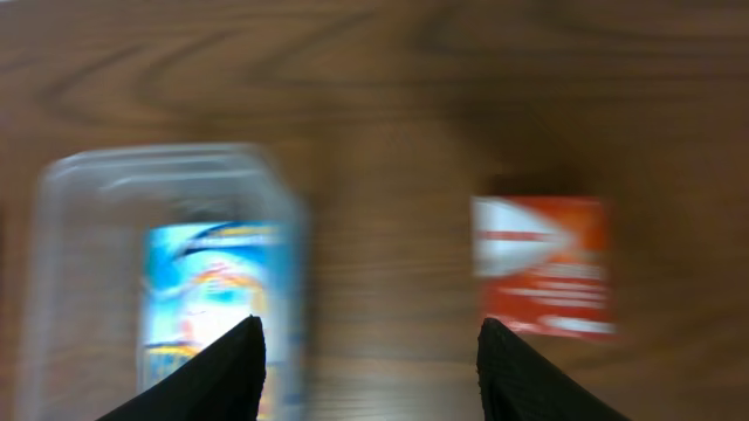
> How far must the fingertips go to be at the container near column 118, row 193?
around 21.6cm
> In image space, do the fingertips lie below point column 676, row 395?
no
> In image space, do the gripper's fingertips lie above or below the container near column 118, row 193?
below
